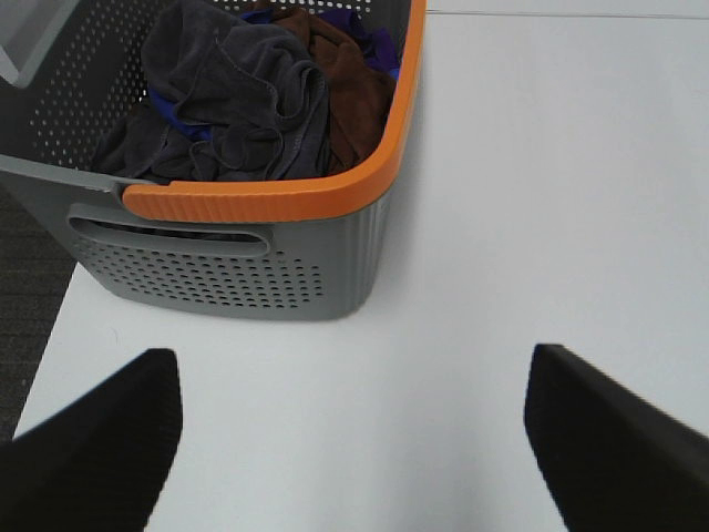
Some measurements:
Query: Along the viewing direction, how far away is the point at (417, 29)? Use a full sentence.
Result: The distance from the camera to the point at (417, 29) is 13.9 inches.
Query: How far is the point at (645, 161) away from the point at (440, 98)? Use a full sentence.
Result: As the crow flies, the point at (645, 161) to the point at (440, 98) is 8.3 inches.
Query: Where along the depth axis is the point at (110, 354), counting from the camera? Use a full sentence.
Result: The range from the camera to the point at (110, 354) is 17.1 inches.
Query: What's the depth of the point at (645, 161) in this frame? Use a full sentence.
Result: From where the picture was taken, the point at (645, 161) is about 21.0 inches away.
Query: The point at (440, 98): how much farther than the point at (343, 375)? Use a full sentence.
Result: The camera's distance to the point at (440, 98) is greater than its distance to the point at (343, 375) by 6.5 inches.
